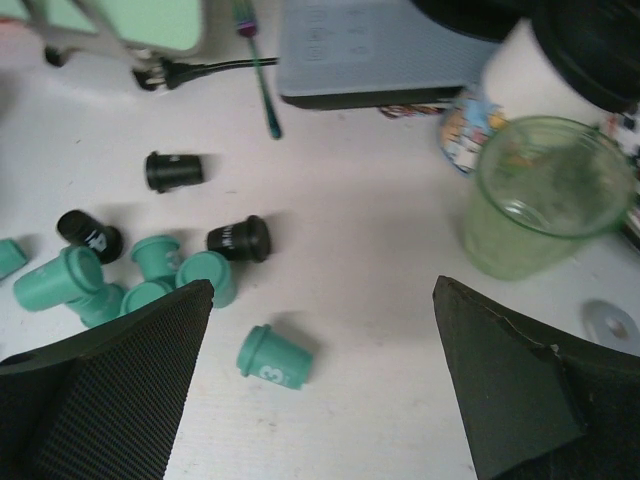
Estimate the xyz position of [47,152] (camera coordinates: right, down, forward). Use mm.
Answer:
(-273, -89, 385)

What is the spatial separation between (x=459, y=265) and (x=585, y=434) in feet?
0.769

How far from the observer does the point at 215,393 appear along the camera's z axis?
0.266 metres

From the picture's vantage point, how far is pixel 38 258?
1.080 ft

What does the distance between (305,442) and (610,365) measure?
0.218 m

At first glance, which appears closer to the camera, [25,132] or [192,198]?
[192,198]

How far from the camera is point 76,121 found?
1.312 ft

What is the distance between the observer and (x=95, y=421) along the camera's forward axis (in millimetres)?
78

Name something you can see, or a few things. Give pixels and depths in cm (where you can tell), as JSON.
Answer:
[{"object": "green glass", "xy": [545, 195]}, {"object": "induction hob", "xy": [381, 50], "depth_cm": 33.3}, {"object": "lone teal capsule", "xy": [271, 358], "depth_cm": 24.4}]

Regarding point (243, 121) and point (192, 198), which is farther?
point (243, 121)

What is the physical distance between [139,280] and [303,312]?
135 millimetres

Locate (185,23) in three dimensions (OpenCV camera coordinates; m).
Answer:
(-0.121, -0.192, 0.341)

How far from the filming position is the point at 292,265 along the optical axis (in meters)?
0.304

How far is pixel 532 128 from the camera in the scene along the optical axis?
23.7 centimetres

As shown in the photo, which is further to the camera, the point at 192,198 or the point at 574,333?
the point at 192,198

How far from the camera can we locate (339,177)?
0.337 m

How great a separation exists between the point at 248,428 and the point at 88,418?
0.199 meters

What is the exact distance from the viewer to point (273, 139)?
363 millimetres
